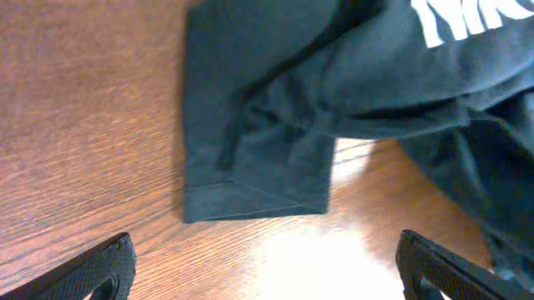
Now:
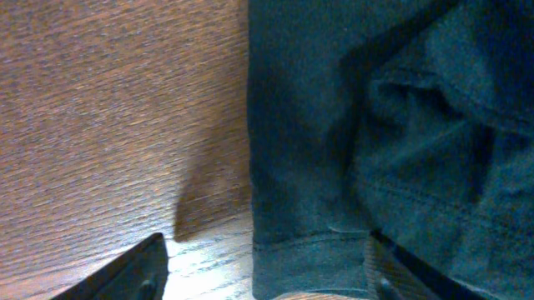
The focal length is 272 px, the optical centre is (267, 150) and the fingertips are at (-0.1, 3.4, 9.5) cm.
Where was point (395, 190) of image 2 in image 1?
[255, 156]
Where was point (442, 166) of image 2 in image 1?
[273, 144]
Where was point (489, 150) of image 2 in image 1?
[291, 136]
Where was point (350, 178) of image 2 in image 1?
[236, 152]
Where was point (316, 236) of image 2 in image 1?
[219, 183]
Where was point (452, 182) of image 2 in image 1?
[278, 151]
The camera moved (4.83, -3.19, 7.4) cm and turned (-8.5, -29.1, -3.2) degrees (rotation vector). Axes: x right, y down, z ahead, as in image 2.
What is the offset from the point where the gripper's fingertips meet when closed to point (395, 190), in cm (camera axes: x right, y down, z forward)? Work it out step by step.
Same point in image 1: (255, 156)
Lens distortion: small
Without the rotation = (255, 156) rotated by (8.5, 29.1, 3.2) degrees = (405, 116)
Shift in y = 116 - 190 = -74 px
Pixels from centre = 116 - 150 = -34 px
Depth = (focal length × move down - pixels from centre × move ahead) / shift = (272 × (-3.19) - (-34) × 7.4) / (-74) = (-867.68 - (-251.6)) / (-74) = -616.08 / (-74) = 8.3 cm
Right of the camera = (x - centre x) × depth / focal length = (395 - 267) × 8.3 / 272 = 3.9 cm
Down from the camera = (y - centre y) × depth / focal length = (190 - 150) × 8.3 / 272 = 1.2 cm
From the fingertips = (right, down, depth) - fingertips = (3.9, 1.2, 8.3) - (-0.1, 3.4, 9.5) = (4.0, -2.2, -1.2) cm
Is that point where the fingertips would close? no
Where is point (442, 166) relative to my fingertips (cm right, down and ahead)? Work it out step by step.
Same point in image 1: (273, 144)
Lens distortion: small
Without the rotation = (273, 144) rotated by (8.5, 29.1, 3.2) degrees = (430, 103)
Shift in y = 103 - 166 = -63 px
Pixels from centre = 103 - 150 = -47 px
Depth = (focal length × move down - pixels from centre × move ahead) / shift = (272 × (-3.19) - (-47) × 7.4) / (-63) = (-867.68 - (-347.8)) / (-63) = -519.88 / (-63) = 8.3 cm
Right of the camera = (x - centre x) × depth / focal length = (442 - 267) × 8.3 / 272 = 5.3 cm
Down from the camera = (y - centre y) × depth / focal length = (166 - 150) × 8.3 / 272 = 0.5 cm
From the fingertips = (right, down, depth) - fingertips = (5.3, 0.5, 8.3) - (-0.1, 3.4, 9.5) = (5.4, -2.9, -1.2) cm
Is that point where the fingertips would close? no
